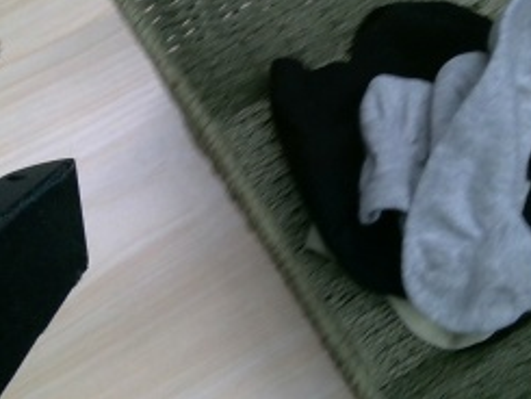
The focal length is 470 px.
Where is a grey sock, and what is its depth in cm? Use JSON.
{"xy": [475, 278], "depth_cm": 21.8}
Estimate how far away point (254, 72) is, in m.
0.281
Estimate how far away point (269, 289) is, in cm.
26.0
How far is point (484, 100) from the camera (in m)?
0.208
